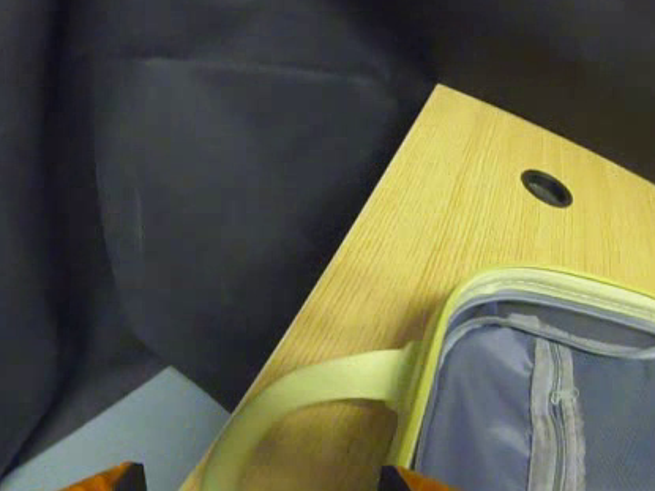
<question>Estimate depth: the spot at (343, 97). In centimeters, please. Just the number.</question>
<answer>54.3</answer>
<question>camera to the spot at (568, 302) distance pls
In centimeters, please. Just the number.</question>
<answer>24.1</answer>
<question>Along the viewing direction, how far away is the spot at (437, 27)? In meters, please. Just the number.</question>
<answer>0.463</answer>
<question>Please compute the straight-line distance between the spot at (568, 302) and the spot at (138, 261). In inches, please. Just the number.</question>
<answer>21.6</answer>
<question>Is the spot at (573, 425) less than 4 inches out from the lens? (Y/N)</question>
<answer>N</answer>
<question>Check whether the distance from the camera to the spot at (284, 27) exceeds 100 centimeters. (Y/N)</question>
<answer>N</answer>
